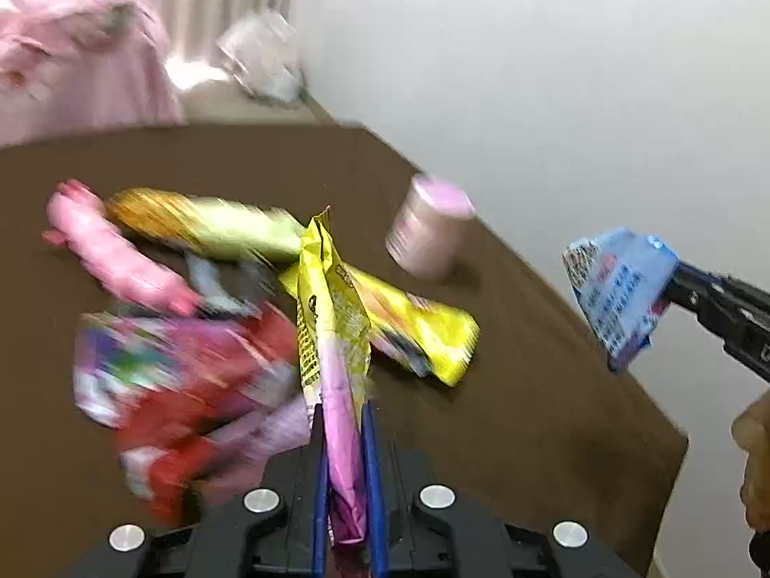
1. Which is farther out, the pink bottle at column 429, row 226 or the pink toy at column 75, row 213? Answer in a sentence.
Seen from the camera, of the pink bottle at column 429, row 226 and the pink toy at column 75, row 213 the further one is the pink bottle.
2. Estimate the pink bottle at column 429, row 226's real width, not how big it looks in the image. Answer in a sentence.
To grasp the pink bottle at column 429, row 226, the gripper must open about 2.2 inches.
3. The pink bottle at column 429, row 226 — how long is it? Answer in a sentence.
End to end, the pink bottle at column 429, row 226 spans about 3.3 inches.
